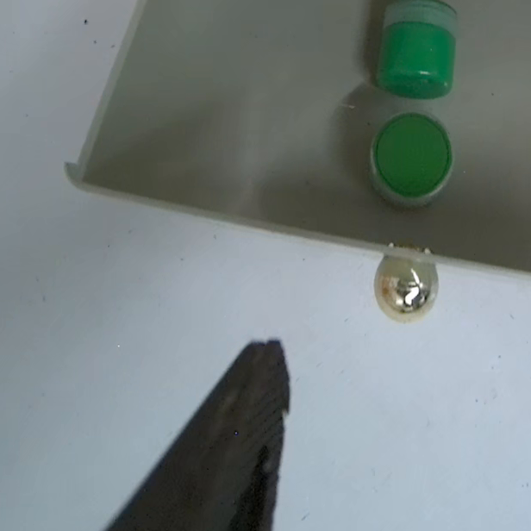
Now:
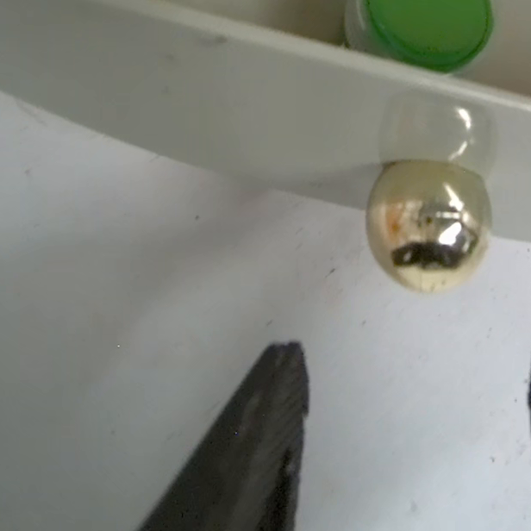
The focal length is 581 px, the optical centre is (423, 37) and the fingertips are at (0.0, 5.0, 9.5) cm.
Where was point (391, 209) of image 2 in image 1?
[384, 281]
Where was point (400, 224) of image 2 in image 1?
[388, 288]
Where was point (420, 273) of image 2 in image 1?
[400, 312]
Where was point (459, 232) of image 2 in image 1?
[418, 292]
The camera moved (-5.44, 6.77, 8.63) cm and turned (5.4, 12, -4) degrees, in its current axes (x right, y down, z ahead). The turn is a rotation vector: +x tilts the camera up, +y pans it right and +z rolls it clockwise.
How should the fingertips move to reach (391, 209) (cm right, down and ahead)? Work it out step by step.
Same point in image 1: (384, 281)
Lens distortion: small
Corrected for the turn = (384, 281) rotated by (-5.4, -12, 4) degrees = (232, 352)
Shift in x = 232 - 391 = -159 px
Pixels from centre = 232 - 423 = -191 px
Depth = (focal length · move right - pixels from centre · move ahead) / shift = (581 · (-5.44) - (-191) · 8.63) / (-159) = (-3160.64 - (-1648.33)) / (-159) = -1512.31 / (-159) = 9.5 cm
Right of the camera ≈ -0.5 cm
Down from the camera ≈ 2.6 cm
From the fingertips = (right, down, depth) - fingertips = (-0.5, 2.6, 9.5) - (0.0, 5.0, 9.5) = (-0.5, -2.4, 0.0) cm
Is that point where the fingertips would close? no
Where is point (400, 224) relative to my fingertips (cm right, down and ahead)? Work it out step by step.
Same point in image 1: (388, 288)
Lens distortion: small
Corrected for the turn = (388, 288) rotated by (-5.4, -12, 4) degrees = (236, 360)
Shift in x = 236 - 400 = -164 px
Pixels from centre = 236 - 423 = -187 px
Depth = (focal length · move right - pixels from centre · move ahead) / shift = (581 · (-5.44) - (-187) · 8.63) / (-164) = (-3160.64 - (-1613.81)) / (-164) = -1546.83 / (-164) = 9.4 cm
Right of the camera = (x - centre x) · depth / focal length = (400 - 423) · 9.4 / 581 = -0.4 cm
Down from the camera = (y - centre y) · depth / focal length = (224 - 37) · 9.4 / 581 = 3.0 cm
From the fingertips = (right, down, depth) - fingertips = (-0.4, 3.0, 9.4) - (0.0, 5.0, 9.5) = (-0.4, -2.0, -0.1) cm
Is that point where the fingertips would close? no
